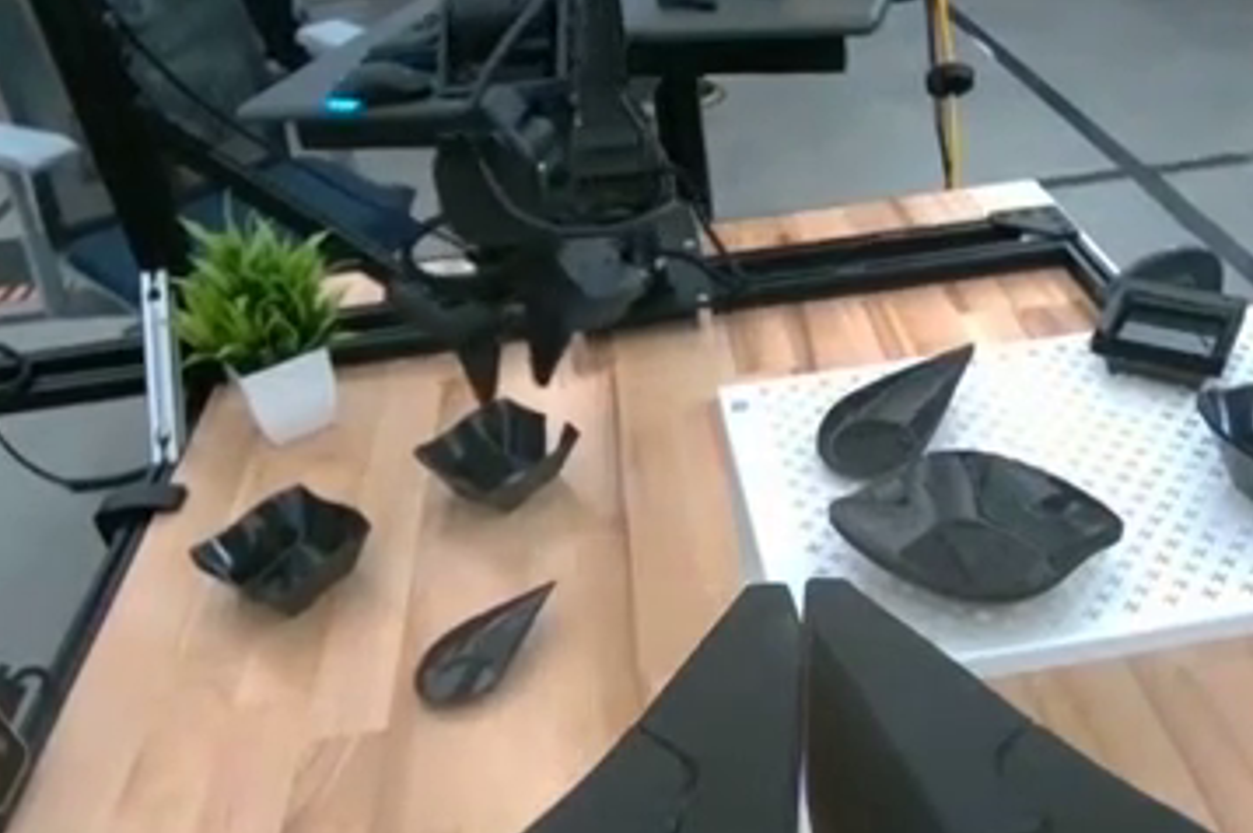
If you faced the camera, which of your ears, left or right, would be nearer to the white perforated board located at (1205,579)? Left
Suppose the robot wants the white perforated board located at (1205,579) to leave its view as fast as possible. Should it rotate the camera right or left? Left
